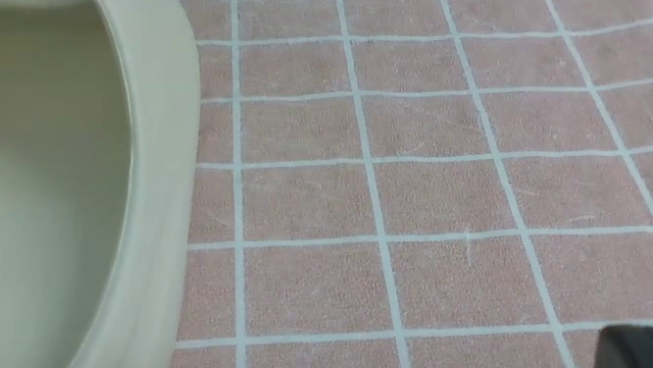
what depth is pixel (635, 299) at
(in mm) 291 mm.
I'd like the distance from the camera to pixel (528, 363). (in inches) 10.7 in.
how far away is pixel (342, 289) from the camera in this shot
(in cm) 28.8 cm.
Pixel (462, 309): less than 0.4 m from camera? Yes.
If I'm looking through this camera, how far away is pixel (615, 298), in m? 0.291 m.
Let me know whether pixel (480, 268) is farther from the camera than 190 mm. Yes.
